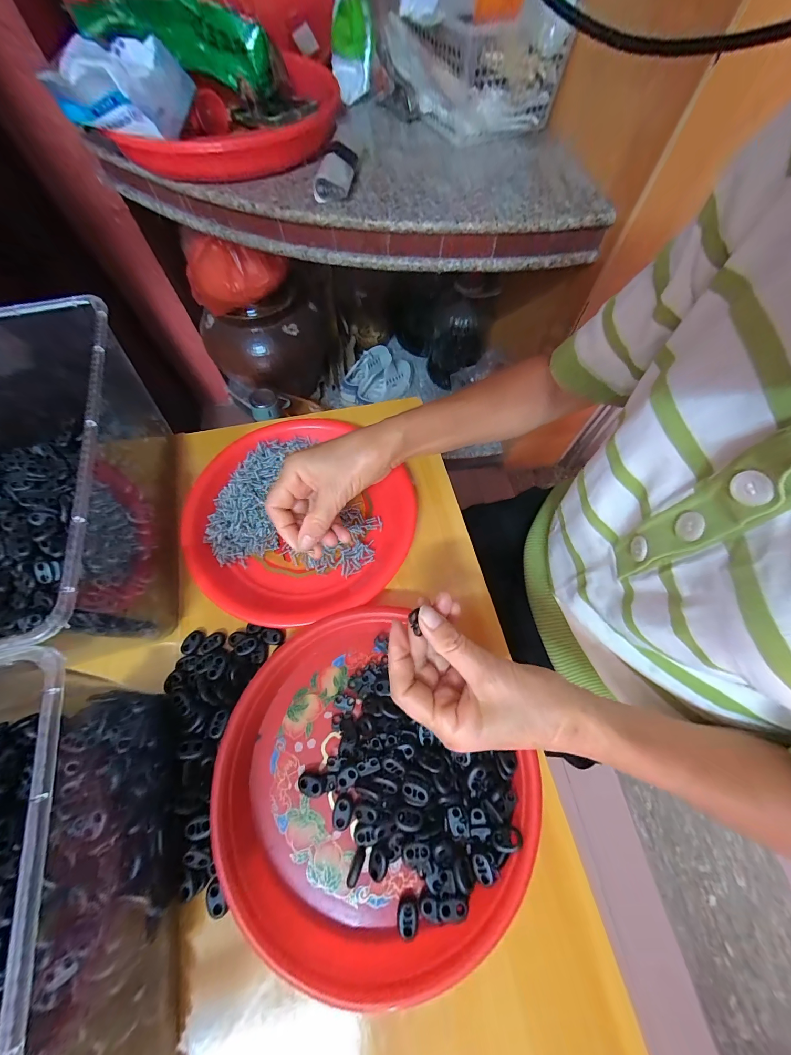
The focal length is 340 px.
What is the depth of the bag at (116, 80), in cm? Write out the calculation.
Edge pixels: (39, 74), (194, 98)
Real size ≈ 18.7 cm
Size in the image = √((194 - 39)² + (98 - 74)²) = 157 px
Distance from the camera = focal length · real size / size in the image = 340 · 18.7 / 157 = 40.5 cm
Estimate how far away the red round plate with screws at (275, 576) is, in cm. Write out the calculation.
Edge pixels: (180, 523), (416, 523)
Real size ≈ 25.1 cm
Size in the image = 416 - 180 = 236 px
Distance from the camera = focal length · real size / size in the image = 340 · 25.1 / 236 = 36.2 cm
